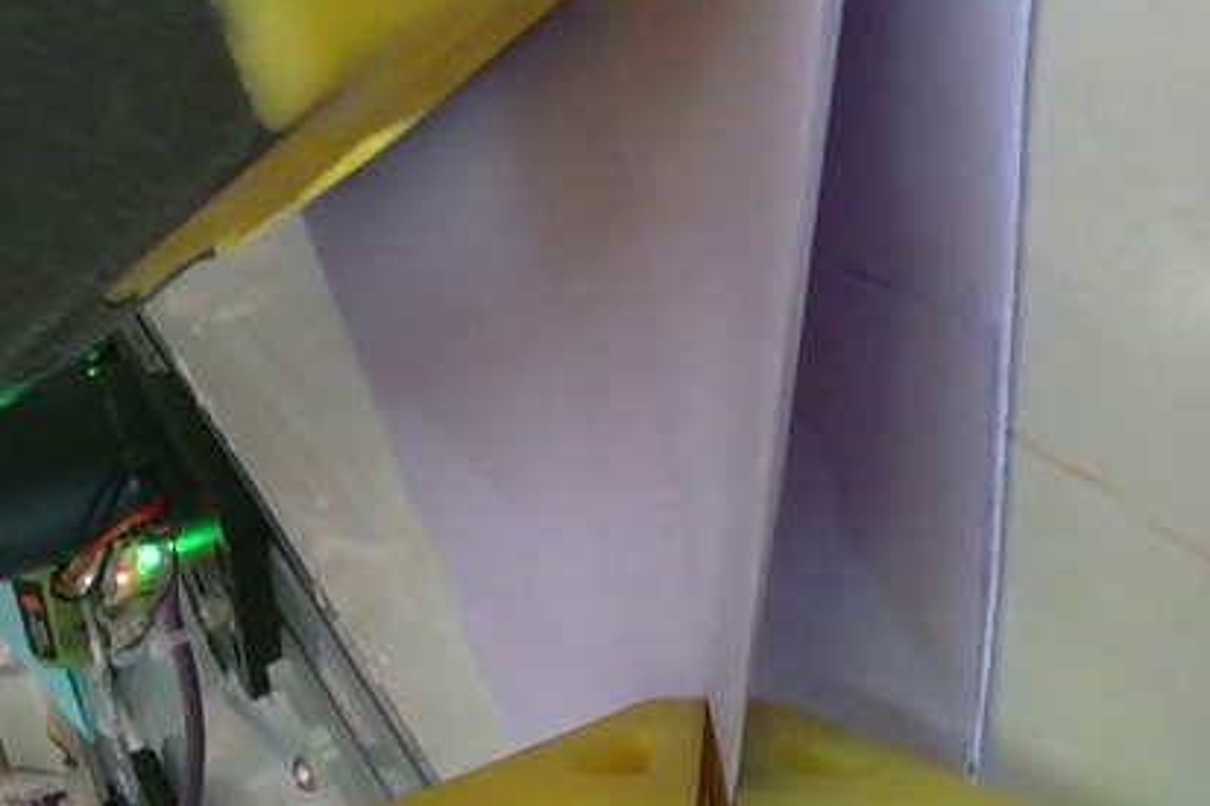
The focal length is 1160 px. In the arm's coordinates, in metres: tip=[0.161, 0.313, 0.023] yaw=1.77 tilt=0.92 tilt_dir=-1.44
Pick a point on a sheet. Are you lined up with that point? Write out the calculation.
Sheet: pixel (616, 338)
Going straight down, the gripper lands at: (847, 678)
Error right in the picture ≈ -0.038 m
Error up in the picture ≈ 0.019 m
Picture right, in the arm's axes = (cos(yaw), sin(yaw)) = (cos(1.77), sin(1.77)) = (-0.198, 0.980)
Picture up, in the arm's axes = (-sin(yaw), cos(yaw)) = (-0.980, -0.198)
Move = error right × picture right + error up × picture up = -0.038 × (-0.198, 0.980) + 0.019 × (-0.980, -0.198) = (-0.011, -0.041) m
Target = tip + move = (0.161, 0.313) + (-0.011, -0.041) = (0.150, 0.272) m
Length of the move = √((-0.011)² + (-0.041)²) = 0.042 m
Lined up (within 0.02 m)? 0.042 ≥ 0.02, so no
